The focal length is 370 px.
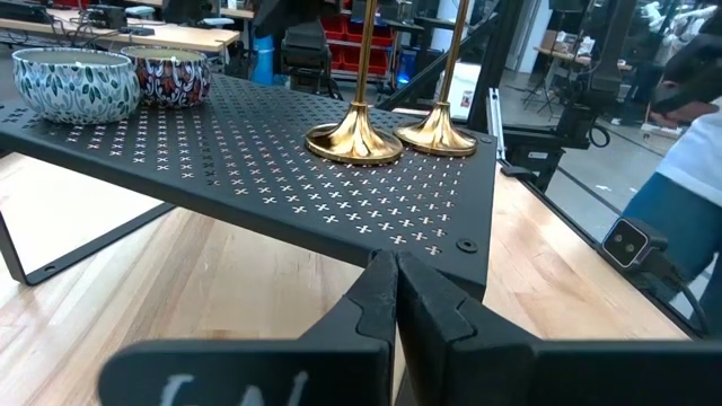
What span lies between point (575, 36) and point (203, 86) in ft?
15.88

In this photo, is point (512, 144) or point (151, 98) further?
point (512, 144)

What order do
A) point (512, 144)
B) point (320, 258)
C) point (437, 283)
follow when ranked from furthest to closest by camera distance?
point (512, 144), point (320, 258), point (437, 283)

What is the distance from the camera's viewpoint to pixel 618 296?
37.3 cm

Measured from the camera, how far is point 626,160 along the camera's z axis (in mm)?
3394

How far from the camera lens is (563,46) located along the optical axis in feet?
13.52

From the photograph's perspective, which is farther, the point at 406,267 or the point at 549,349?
the point at 406,267

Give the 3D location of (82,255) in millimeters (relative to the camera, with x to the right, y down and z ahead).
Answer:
(-248, 43, 319)

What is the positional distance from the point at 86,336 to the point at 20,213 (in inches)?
7.87

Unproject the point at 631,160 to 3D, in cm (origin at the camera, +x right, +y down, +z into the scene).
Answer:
(251.7, -43.1, 340.9)

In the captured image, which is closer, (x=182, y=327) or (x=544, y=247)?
(x=182, y=327)

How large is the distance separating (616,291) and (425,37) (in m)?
3.64

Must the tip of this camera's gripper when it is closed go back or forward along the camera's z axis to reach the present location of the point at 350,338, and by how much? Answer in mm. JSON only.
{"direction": "back", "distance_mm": 51}

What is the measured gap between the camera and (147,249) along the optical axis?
13.32 inches

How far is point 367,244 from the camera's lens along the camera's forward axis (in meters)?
0.15

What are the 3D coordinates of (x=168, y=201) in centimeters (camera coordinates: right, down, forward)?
(-9.7, -0.3, 18.0)

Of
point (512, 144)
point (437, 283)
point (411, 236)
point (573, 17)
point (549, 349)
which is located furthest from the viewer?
point (573, 17)

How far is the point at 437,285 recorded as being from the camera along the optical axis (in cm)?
8.0

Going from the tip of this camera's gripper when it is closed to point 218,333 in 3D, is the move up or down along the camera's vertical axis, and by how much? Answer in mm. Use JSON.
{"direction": "down", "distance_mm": 75}

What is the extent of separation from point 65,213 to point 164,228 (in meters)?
0.10

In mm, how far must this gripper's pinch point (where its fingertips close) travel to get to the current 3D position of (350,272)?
247

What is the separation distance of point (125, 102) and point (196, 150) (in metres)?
0.07

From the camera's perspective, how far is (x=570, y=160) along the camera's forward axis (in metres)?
3.21

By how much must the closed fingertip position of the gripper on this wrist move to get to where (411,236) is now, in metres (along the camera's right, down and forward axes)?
(0.011, -0.006, 0.055)

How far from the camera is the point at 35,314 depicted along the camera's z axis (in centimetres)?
26.2

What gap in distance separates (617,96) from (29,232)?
39.99 inches

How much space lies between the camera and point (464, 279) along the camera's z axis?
143 mm
